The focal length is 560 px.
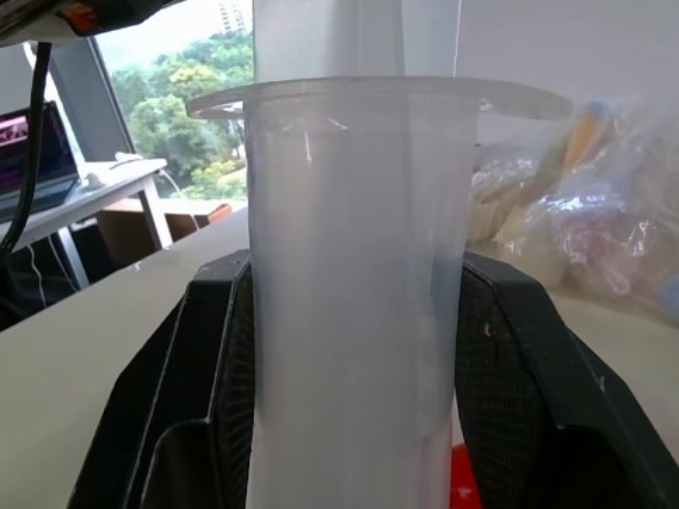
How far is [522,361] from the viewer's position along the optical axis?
66 millimetres

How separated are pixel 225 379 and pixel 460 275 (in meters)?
0.041

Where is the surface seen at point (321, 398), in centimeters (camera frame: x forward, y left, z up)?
(8.6, 0.3, -2.2)

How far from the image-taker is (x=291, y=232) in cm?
8.2

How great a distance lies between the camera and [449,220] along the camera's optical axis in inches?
3.27

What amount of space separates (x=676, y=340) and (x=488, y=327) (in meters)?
0.319

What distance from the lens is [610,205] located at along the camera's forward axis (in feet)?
1.339

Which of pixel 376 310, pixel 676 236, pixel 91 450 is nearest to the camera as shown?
pixel 91 450

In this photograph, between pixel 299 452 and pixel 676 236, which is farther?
pixel 676 236

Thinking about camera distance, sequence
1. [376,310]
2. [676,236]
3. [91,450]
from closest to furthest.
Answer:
1. [91,450]
2. [376,310]
3. [676,236]

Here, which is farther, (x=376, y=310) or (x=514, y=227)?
(x=514, y=227)

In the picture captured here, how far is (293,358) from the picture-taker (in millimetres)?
85

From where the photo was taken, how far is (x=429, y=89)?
0.078 m

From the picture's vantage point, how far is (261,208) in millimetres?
84

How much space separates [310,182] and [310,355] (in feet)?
0.086

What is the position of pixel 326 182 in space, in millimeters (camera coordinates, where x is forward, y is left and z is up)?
(80, 2, 10)

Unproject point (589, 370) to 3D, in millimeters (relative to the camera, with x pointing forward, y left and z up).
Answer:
(64, -28, -13)

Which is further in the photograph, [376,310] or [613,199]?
[613,199]

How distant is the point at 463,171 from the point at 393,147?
1.2 centimetres

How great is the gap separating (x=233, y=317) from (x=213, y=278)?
0.011 metres

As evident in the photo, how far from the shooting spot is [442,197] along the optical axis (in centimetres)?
8.2

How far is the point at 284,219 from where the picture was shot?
0.083 metres

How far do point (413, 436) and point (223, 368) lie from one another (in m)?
0.037
